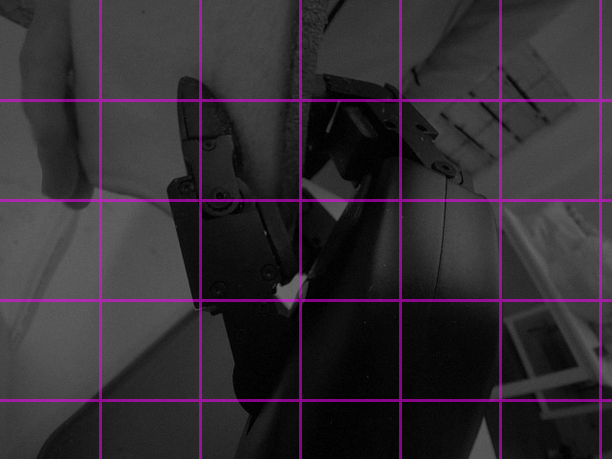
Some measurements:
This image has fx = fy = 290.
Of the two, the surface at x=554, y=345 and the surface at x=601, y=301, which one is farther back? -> surface at x=554, y=345
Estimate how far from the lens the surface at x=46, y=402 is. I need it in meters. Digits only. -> 0.19
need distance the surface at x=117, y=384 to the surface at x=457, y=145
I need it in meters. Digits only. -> 3.99
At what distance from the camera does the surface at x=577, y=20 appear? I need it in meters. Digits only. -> 2.70
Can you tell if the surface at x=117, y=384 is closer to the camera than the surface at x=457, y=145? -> yes
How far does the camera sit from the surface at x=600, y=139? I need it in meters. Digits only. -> 2.94
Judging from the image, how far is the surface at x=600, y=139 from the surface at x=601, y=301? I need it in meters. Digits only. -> 3.08
